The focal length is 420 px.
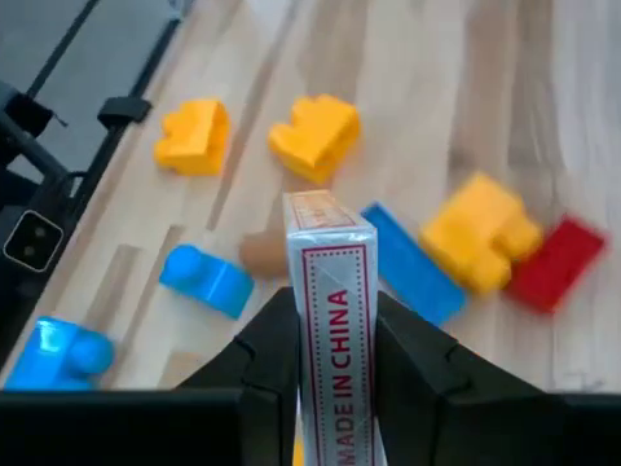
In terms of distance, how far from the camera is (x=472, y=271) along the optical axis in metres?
0.27

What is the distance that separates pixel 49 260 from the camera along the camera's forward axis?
361 millimetres

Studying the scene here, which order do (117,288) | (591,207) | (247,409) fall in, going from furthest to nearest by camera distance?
(117,288)
(591,207)
(247,409)

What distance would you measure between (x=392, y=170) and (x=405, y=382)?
0.29 metres

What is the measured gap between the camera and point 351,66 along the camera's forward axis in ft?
1.35

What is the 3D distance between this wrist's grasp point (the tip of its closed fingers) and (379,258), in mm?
196

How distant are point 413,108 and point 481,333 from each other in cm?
20.1

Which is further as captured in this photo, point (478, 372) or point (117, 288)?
point (117, 288)

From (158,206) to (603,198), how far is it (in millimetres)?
355

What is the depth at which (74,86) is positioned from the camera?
1936 mm

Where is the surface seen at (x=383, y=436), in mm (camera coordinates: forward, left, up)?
(87, -15, -42)

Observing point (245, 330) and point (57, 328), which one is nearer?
point (245, 330)

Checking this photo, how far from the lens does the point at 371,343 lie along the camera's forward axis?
3.50 inches

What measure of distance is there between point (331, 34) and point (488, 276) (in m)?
0.30

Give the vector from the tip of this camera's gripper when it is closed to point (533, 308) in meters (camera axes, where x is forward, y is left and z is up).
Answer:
(0.164, -0.137, -0.030)

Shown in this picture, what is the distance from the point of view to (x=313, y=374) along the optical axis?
9.0 centimetres

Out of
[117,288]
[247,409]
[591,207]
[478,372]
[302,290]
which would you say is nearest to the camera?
[247,409]

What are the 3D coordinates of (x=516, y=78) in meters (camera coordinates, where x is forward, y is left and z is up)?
(0.366, -0.177, 0.133)

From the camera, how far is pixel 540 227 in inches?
11.89

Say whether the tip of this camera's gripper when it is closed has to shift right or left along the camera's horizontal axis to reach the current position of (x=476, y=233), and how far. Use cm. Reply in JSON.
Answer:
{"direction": "right", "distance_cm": 10.1}

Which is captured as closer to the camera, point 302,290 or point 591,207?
point 302,290

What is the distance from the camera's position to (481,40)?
0.39 meters

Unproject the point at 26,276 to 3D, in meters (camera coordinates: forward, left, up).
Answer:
(0.365, 0.255, -0.039)

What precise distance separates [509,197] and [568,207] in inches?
2.23

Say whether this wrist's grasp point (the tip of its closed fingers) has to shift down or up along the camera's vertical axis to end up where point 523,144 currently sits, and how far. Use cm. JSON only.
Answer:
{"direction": "up", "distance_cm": 8.8}

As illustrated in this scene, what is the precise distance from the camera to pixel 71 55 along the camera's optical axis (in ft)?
6.75

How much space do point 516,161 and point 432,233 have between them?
0.11 meters
